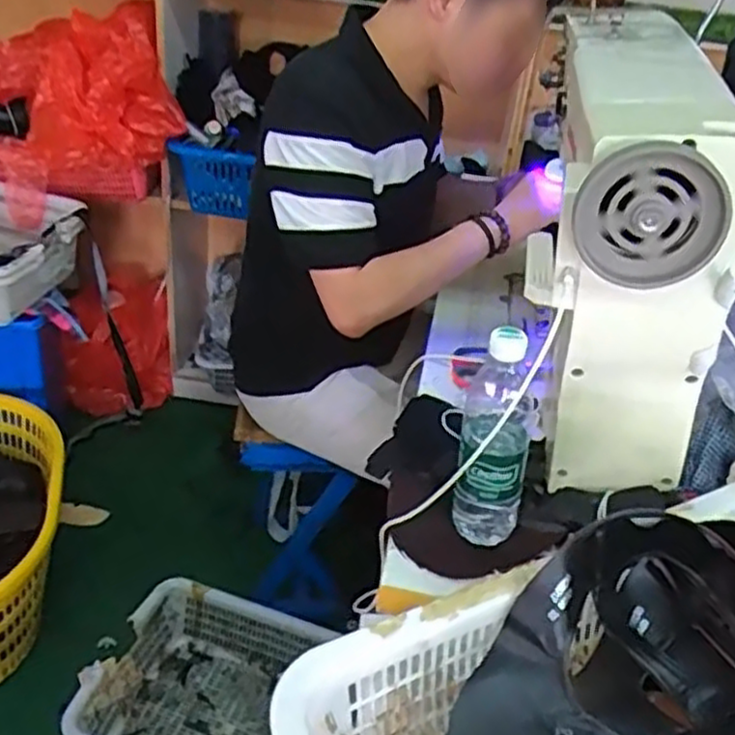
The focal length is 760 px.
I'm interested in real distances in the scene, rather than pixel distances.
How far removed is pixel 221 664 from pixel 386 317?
2.614 feet

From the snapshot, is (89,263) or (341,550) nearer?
(341,550)

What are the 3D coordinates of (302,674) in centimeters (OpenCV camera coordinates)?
(-4.0, 19.0, 47.8)

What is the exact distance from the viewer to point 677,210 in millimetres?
596

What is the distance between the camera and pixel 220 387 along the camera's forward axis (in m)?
1.965

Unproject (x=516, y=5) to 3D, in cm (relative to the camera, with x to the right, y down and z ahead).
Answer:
(20.2, -49.2, 100.8)

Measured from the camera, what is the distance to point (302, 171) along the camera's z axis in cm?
97.3

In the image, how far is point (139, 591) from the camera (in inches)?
61.67

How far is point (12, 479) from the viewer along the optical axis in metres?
1.407

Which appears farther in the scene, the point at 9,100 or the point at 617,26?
the point at 9,100

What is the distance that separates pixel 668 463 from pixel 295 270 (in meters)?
0.566

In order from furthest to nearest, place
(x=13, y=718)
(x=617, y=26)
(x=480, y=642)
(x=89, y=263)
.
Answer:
(x=89, y=263)
(x=13, y=718)
(x=617, y=26)
(x=480, y=642)

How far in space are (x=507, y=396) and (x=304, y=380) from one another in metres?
0.548

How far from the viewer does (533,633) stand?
1.692ft

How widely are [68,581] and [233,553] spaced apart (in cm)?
33.7

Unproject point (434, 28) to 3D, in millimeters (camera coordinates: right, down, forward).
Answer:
(89, -454, 994)

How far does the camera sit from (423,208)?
1.208 m

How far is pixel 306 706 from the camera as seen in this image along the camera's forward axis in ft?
1.549

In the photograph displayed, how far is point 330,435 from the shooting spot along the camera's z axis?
121.0cm

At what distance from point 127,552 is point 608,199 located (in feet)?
4.470

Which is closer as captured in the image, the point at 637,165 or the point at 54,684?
the point at 637,165

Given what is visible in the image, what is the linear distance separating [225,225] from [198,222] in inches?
2.69

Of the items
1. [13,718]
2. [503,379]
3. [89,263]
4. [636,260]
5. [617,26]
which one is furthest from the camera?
[89,263]
